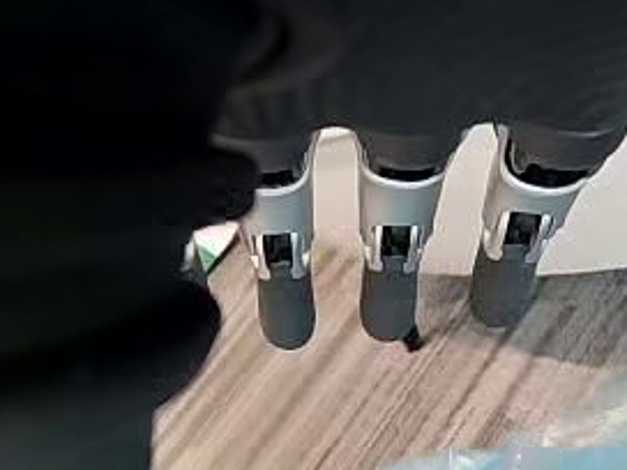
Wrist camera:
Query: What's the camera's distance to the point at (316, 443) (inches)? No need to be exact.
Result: That's 28 in.
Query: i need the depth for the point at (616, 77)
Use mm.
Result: Its depth is about 72 mm.
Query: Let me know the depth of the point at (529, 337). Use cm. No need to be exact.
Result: The camera is 62 cm from the point at (529, 337).
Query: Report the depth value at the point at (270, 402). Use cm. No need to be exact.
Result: Estimated at 81 cm.
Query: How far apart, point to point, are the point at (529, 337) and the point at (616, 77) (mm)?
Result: Roughly 582 mm.
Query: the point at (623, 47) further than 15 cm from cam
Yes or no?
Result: No
